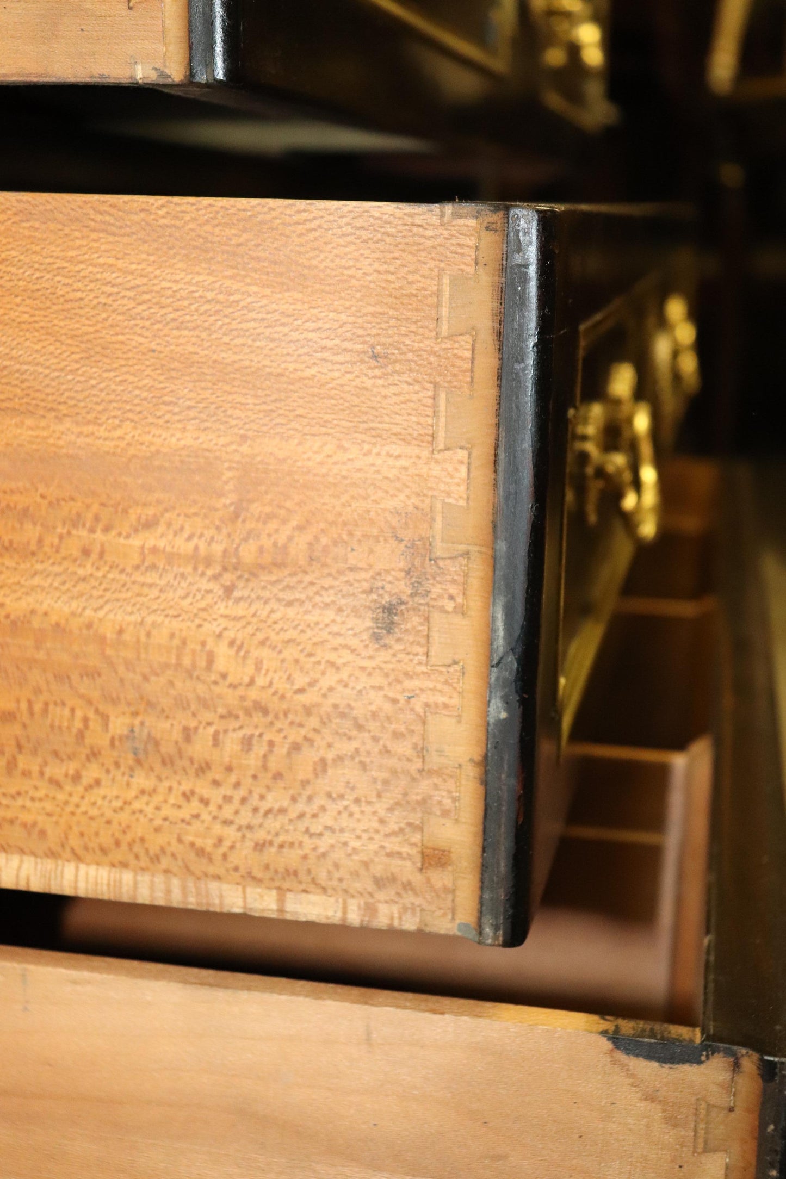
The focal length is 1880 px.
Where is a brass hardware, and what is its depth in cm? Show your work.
Pixel: (615, 455)
Endpoints: (611, 368), (639, 540)
Size in pixels = √((639 - 611)² + (540 - 368)²) = 174 px
Actual size ≈ 5.0 cm
Depth = focal length × actual size / size in pixels = 1880 × 5.0 / 174 = 54.0 cm
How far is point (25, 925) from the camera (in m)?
0.56
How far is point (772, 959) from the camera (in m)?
0.45
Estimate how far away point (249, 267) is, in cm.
40.3
